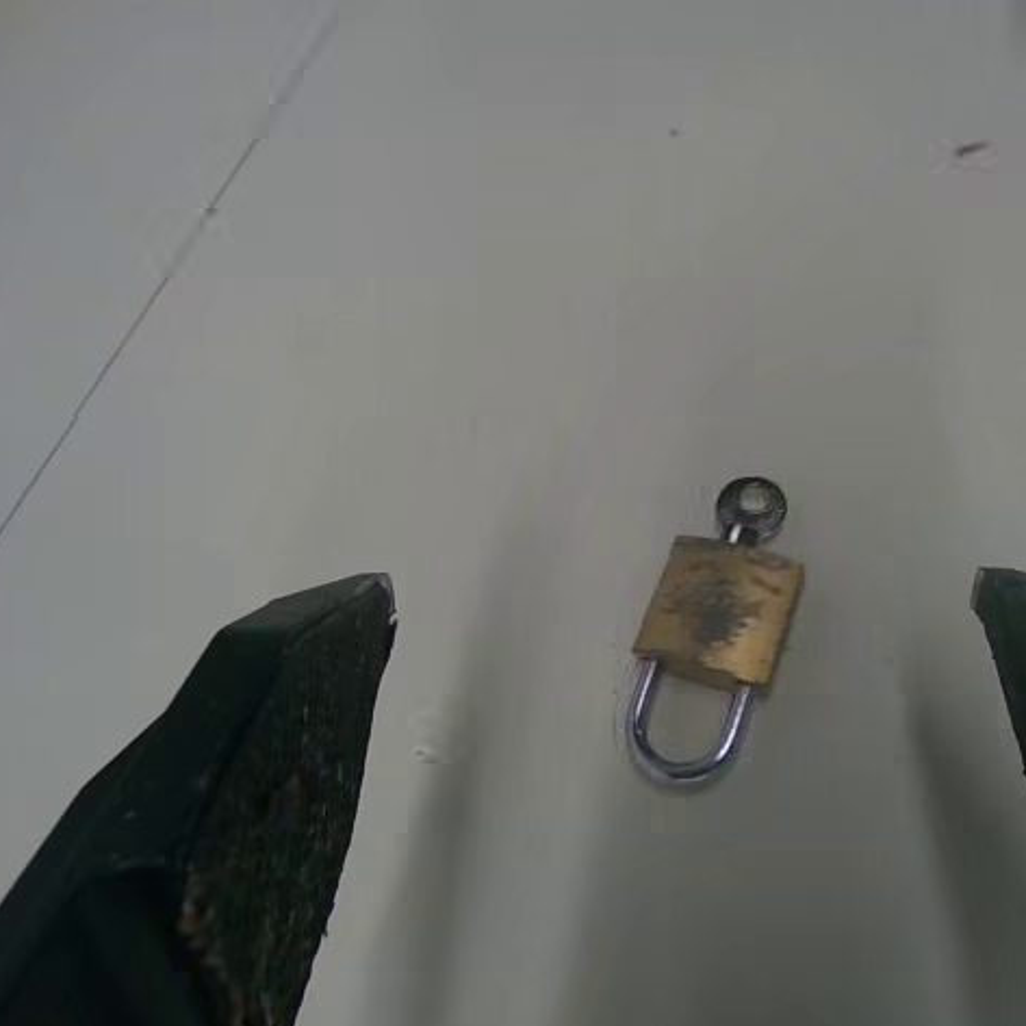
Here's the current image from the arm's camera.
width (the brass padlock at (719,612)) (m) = 0.02
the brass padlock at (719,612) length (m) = 0.06
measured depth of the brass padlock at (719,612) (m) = 0.14
